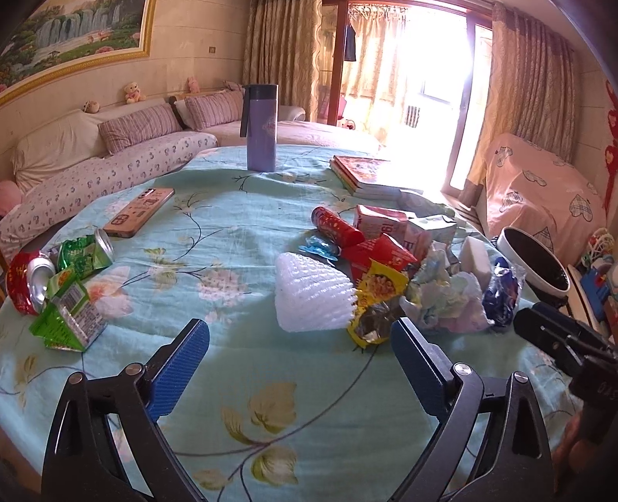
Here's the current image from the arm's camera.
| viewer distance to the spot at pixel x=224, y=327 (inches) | 7.6 |
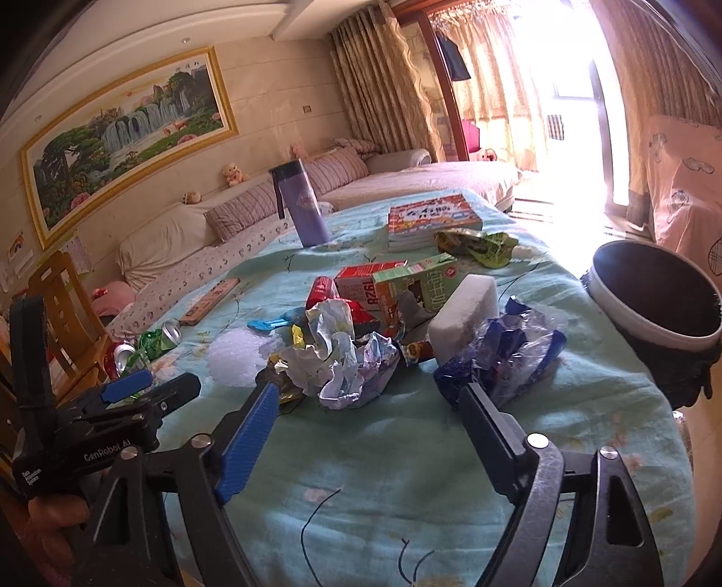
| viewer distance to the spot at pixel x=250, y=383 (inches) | 9.5 |
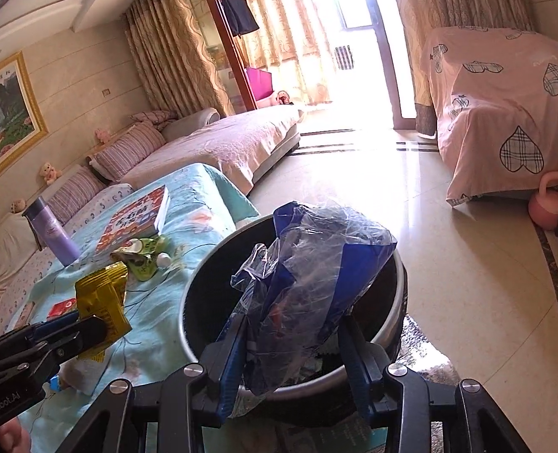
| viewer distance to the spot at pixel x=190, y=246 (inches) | 13.6 |
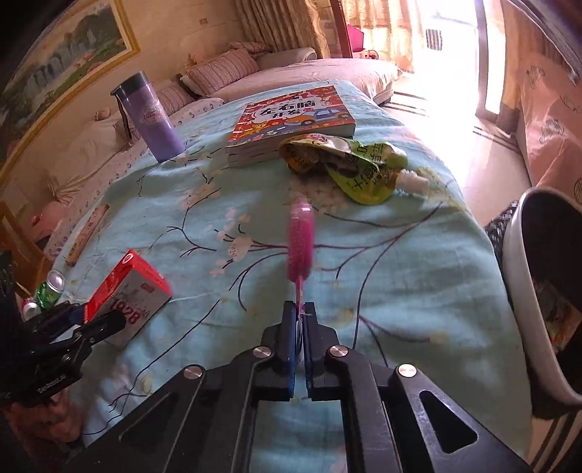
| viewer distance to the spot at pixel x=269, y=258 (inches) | 6.7 |
